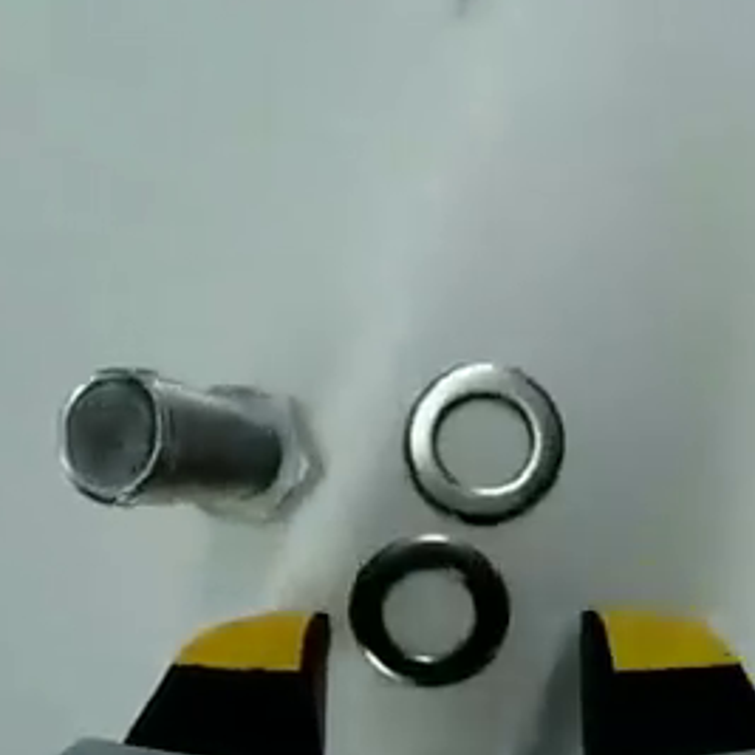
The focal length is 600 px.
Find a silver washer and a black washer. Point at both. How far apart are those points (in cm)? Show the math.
Silver washer: at (504, 501), depth ≈ 13.6 cm
Black washer: at (422, 552), depth ≈ 13.4 cm
Difference in the image plane ≈ 2.2 cm
Depth difference = 13.6 - 13.4 = 0.2 cm
Straight-line distance = sqrt(difference in the image plane^2 + depth difference^2) = sqrt(2.2^2 + 0.2^2) = 2.2 cm
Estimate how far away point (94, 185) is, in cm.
15.7
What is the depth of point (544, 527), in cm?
13.7
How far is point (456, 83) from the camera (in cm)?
16.4
